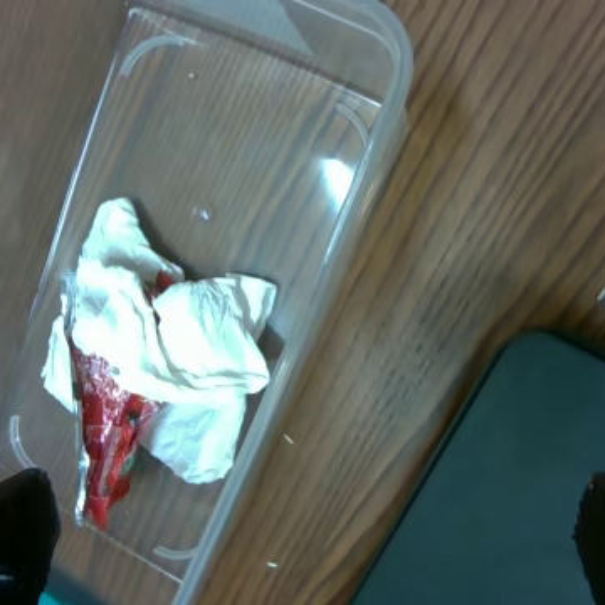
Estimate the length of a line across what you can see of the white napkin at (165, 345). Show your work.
True size ≈ 10.1 cm
Edge pixels: (72, 290), (247, 393)
Size in pixels = √((247 − 72)² + (393 − 290)²) = 203 px
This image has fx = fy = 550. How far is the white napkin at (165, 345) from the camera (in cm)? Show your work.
Depth = focal length × true size ÷ size in pixels = 550 × 10.1 ÷ 203 = 27.4 cm
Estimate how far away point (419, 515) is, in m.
0.272
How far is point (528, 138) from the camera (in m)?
0.239
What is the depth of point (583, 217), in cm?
23.7
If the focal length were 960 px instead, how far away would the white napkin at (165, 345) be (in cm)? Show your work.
Depth = focal length × true size ÷ size in pixels = 960 × 10.1 ÷ 203 = 47.8 cm
